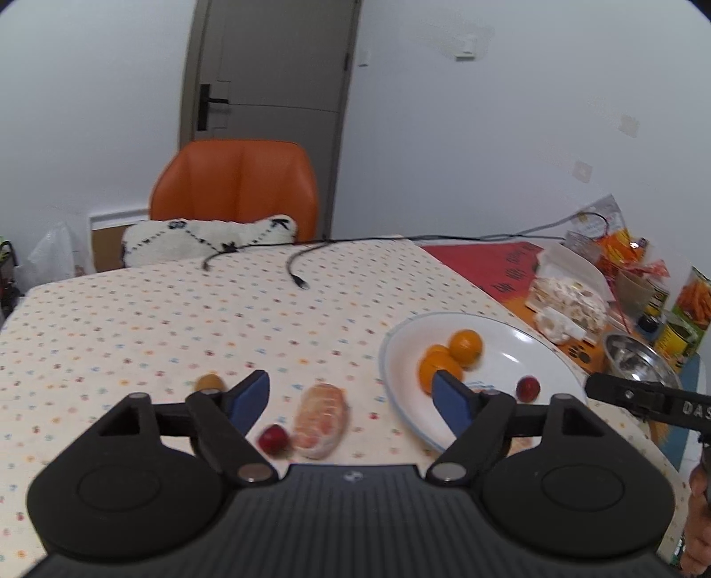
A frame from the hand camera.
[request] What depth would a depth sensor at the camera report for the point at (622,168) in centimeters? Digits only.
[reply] 59
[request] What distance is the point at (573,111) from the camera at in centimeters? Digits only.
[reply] 66
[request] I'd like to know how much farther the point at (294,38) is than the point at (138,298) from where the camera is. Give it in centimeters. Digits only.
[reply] 92
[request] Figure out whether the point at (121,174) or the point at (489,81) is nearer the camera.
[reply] point at (489,81)
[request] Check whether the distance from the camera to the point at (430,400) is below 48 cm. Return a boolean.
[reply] True
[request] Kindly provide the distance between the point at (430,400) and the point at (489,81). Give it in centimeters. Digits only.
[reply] 108
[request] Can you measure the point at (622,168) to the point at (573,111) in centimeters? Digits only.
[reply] 21
